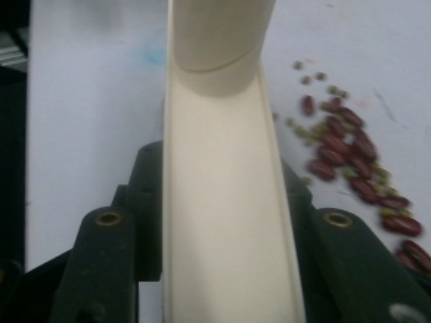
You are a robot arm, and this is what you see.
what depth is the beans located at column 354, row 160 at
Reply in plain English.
Roughly 17.4cm.

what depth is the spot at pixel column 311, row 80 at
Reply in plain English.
Roughly 20.5cm.

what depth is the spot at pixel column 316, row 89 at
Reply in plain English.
Roughly 20.2cm.

